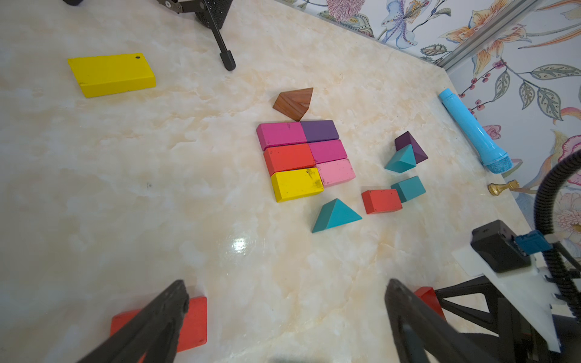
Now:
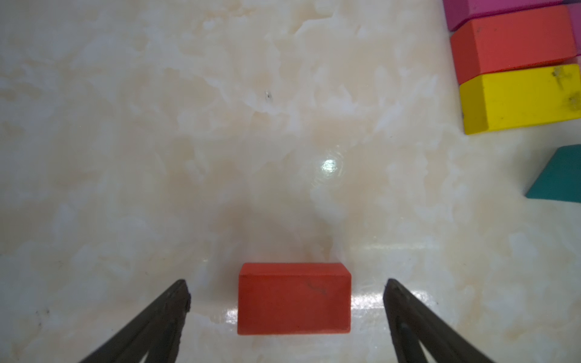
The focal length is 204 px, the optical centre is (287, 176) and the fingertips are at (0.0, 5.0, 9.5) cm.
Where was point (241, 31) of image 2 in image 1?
[131, 147]
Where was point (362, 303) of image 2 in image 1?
[220, 322]
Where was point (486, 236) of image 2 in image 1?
[295, 259]
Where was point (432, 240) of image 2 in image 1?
[265, 267]
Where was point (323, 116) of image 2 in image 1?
[190, 196]
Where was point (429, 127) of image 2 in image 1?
[257, 199]
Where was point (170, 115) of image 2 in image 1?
[61, 201]
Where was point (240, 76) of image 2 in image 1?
[127, 174]
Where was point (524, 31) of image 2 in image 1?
[291, 153]
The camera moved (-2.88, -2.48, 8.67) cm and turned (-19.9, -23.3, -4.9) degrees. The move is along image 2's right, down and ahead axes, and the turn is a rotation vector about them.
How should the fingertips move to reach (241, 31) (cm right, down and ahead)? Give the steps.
Same point in image 1: (131, 147)
Lens distortion: small, but non-square pixels can throw off triangulation
Depth by eye ~ 12.1 cm
Right of the camera ~ -2.8 cm
Down from the camera ~ -8.1 cm
From the fingertips = (right, down, depth) - fingertips = (-2.8, -8.1, 12.1) - (0.0, 5.0, 9.5) = (-2.8, -13.1, 2.6) cm
Between the fingers? no
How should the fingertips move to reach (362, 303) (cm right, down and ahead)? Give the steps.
Same point in image 1: (220, 322)
Lens distortion: small
Corrected for the turn = (220, 322) rotated by (19.9, 23.3, 4.9) degrees = (302, 227)
Parallax in y = 227 - 303 = -76 px
Pixels from centre = 227 - 176 = 51 px
Depth = (focal length * move down - pixels from centre * move ahead) / parallax = (204 * (-2.48) - 51 * 8.67) / (-76) = (-505.92 - 442.17) / (-76) = -948.09 / (-76) = 12.5 cm
Right of the camera ~ 4.6 cm
Down from the camera ~ 7.3 cm
From the fingertips = (right, down, depth) - fingertips = (4.6, 7.3, 12.5) - (0.0, 5.0, 9.5) = (4.6, 2.3, 3.0) cm
Between the fingers? no
